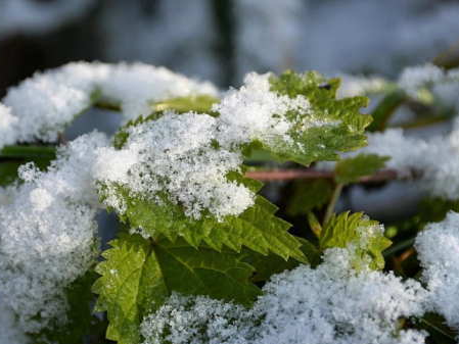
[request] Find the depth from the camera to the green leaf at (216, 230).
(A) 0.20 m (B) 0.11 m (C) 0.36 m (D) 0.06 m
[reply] (A) 0.20 m
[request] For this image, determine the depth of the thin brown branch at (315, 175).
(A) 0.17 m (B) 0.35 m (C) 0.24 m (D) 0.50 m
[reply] (C) 0.24 m
